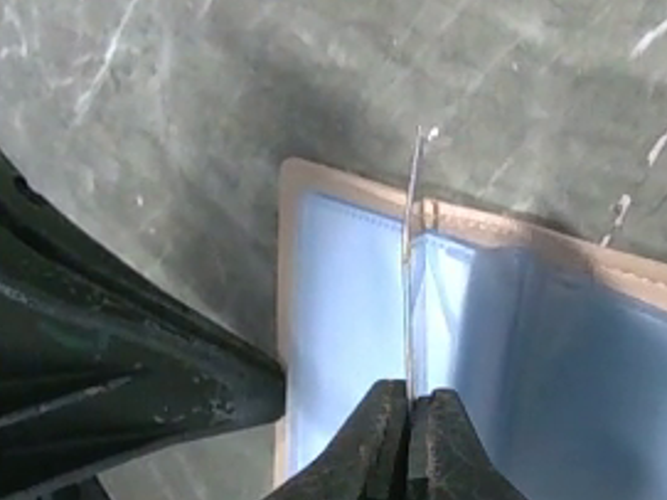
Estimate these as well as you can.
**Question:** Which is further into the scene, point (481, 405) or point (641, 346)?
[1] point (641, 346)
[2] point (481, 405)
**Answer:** 2

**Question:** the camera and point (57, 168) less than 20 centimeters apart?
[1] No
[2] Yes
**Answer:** 1

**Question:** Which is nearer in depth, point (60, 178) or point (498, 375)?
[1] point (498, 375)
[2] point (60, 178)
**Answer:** 1

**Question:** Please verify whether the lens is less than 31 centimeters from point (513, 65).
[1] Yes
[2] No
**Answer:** 1

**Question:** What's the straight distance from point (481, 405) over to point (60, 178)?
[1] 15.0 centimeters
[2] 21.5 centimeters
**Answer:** 2

